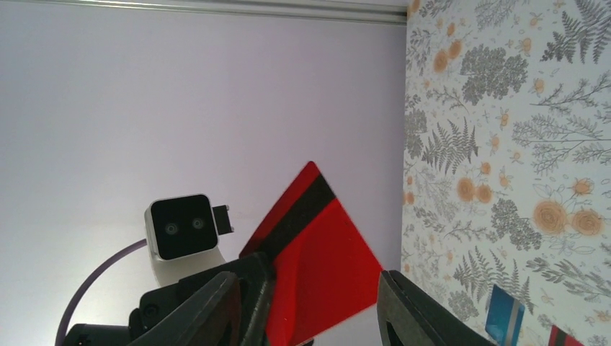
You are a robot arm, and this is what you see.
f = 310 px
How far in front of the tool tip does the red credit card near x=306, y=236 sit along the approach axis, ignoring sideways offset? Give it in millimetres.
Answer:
roughly 28 mm
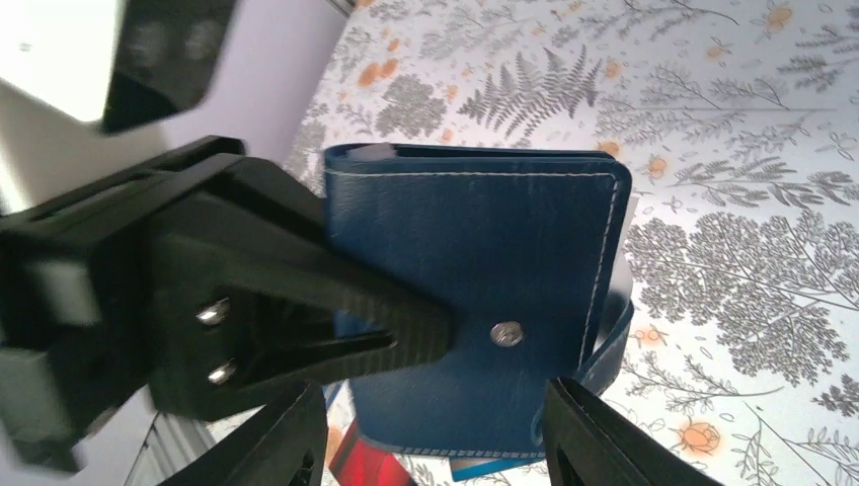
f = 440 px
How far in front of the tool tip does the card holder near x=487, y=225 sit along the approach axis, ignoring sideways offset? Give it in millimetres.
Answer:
roughly 29 mm
